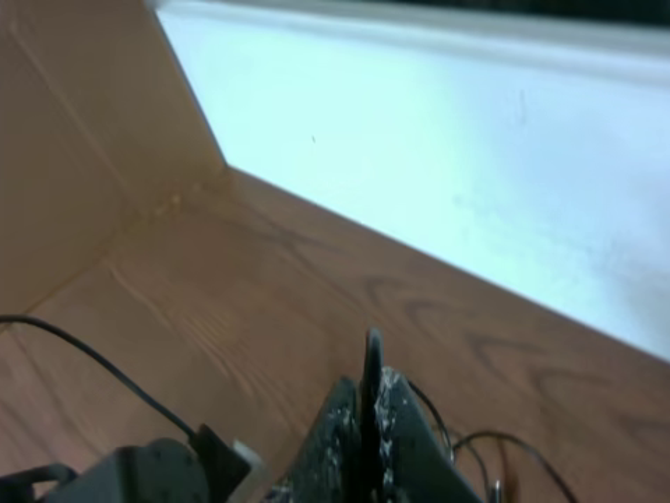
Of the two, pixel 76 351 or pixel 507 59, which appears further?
pixel 76 351

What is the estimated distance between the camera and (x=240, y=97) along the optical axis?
84.1cm

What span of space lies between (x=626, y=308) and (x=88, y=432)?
75.5 cm

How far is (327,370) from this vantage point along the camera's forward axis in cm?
65.4

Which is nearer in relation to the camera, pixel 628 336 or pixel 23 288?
pixel 628 336

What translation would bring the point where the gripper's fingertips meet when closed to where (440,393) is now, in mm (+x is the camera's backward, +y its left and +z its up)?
(-499, -136, -153)

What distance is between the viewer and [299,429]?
23.73 inches

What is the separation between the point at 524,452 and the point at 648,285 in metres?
0.24

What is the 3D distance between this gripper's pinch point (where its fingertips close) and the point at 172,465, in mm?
261

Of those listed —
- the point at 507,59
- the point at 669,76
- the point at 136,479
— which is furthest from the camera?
the point at 507,59

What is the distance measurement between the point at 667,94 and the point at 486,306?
1.227ft

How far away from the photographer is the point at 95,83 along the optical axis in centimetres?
81.9

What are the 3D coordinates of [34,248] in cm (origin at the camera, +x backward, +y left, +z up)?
(-85.7, 55.3, 0.6)

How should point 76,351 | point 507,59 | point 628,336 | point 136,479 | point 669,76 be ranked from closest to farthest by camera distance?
point 136,479 → point 669,76 → point 507,59 → point 628,336 → point 76,351

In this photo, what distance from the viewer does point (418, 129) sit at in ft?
1.93

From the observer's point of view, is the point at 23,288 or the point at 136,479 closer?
the point at 136,479

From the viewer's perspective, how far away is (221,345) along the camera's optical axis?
72.5 cm

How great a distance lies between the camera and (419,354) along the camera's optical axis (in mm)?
638

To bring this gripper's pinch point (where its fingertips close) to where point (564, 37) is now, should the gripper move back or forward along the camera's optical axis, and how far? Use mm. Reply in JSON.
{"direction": "forward", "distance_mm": 315}

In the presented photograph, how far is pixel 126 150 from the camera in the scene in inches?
35.65

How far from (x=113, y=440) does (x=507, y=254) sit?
61.6 cm

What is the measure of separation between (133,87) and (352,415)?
942 millimetres

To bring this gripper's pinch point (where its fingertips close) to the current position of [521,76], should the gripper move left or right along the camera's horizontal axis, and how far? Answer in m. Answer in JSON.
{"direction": "right", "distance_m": 0.183}

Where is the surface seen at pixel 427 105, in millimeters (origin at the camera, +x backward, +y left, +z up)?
(-551, -115, 179)

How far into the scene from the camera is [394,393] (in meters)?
0.08

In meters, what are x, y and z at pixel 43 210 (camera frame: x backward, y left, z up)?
(-0.842, 0.526, 0.075)

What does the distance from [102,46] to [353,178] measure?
496mm
